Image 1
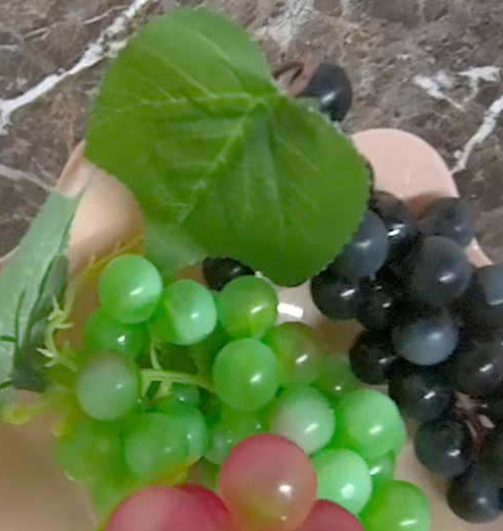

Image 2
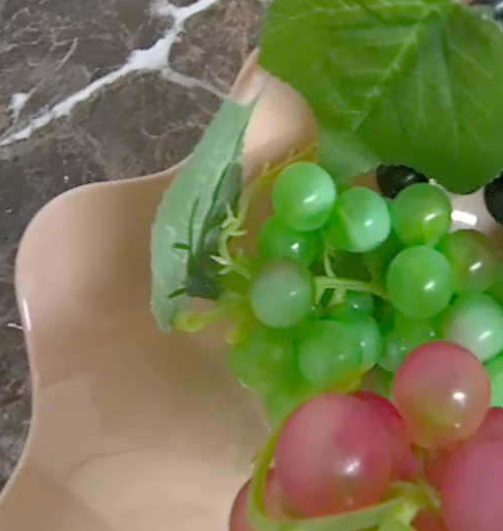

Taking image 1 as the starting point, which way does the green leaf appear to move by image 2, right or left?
right

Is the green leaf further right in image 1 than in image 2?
no

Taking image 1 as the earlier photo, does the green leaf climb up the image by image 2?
yes

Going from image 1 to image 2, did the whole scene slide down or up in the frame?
up

